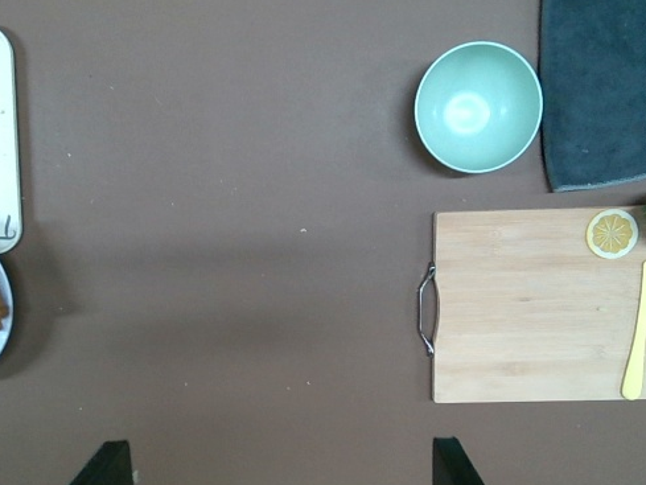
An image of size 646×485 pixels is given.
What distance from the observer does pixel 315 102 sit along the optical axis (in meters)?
0.593

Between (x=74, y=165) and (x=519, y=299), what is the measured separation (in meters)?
0.554

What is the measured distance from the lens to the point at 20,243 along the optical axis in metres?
0.618

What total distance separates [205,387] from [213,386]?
10 mm

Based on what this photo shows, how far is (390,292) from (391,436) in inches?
7.46

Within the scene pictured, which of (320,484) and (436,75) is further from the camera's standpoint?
(320,484)

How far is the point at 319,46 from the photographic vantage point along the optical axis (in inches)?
23.01

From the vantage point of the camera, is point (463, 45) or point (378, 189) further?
point (378, 189)

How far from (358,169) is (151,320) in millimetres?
314

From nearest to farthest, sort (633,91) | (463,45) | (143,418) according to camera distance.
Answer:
(463,45) → (633,91) → (143,418)

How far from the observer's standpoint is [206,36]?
58.4cm

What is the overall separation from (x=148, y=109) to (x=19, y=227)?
8.45 inches

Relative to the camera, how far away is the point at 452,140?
0.582 m

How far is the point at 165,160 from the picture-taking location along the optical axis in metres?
0.603

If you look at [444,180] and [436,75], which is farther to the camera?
[444,180]

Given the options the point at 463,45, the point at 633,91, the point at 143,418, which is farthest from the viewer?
the point at 143,418

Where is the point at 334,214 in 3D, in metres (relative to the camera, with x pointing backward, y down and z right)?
(-0.610, -0.032, 0.014)

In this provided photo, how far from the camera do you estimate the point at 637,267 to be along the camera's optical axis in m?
0.604

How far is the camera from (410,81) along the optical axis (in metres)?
0.589

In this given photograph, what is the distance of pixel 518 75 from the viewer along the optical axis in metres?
0.551

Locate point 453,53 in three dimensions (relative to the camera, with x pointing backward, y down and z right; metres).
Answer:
(-0.542, -0.197, 0.137)

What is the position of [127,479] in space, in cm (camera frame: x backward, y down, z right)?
(-14.2, 6.7, -5.6)

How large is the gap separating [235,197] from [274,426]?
0.964 ft
